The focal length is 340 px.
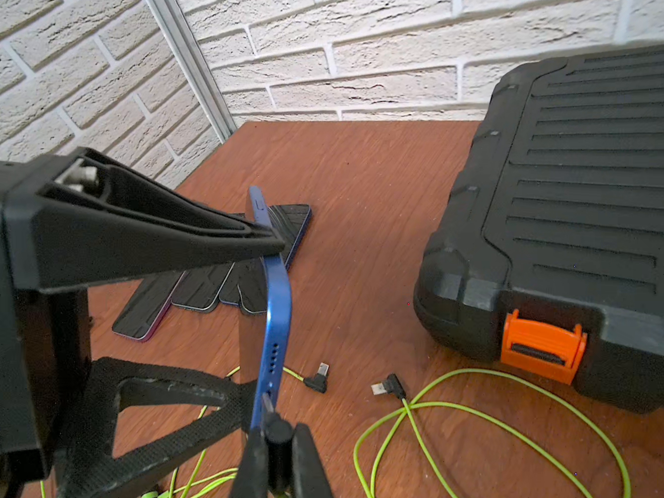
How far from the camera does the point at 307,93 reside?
0.568 meters

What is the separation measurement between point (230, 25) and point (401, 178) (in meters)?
0.397

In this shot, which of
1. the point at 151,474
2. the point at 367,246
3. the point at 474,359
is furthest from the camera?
the point at 367,246

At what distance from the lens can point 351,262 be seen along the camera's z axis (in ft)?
1.146

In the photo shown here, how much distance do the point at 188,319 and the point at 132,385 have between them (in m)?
0.222

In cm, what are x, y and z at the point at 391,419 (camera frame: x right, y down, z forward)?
(3.9, 11.1, 24.2)

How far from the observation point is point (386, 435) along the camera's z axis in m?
0.236

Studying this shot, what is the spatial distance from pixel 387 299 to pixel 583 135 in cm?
17.4

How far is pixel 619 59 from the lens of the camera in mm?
306

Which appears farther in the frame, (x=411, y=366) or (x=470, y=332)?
(x=411, y=366)

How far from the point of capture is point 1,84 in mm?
411

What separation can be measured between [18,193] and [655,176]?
297 millimetres

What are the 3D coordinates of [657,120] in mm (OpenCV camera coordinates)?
(202, -75, 249)

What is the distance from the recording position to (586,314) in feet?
0.616

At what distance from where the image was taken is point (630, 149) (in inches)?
9.37

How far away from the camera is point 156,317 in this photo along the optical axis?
14.24 inches

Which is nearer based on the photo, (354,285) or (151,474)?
(151,474)

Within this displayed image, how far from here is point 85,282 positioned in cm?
8.2

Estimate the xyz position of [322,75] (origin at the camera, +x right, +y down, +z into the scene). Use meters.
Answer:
(-0.020, -0.251, 0.531)

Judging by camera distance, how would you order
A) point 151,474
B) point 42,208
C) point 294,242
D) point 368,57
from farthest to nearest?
point 368,57
point 294,242
point 151,474
point 42,208

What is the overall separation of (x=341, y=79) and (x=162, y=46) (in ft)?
1.158

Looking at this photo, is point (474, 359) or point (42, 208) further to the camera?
point (474, 359)

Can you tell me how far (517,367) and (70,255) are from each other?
240 mm
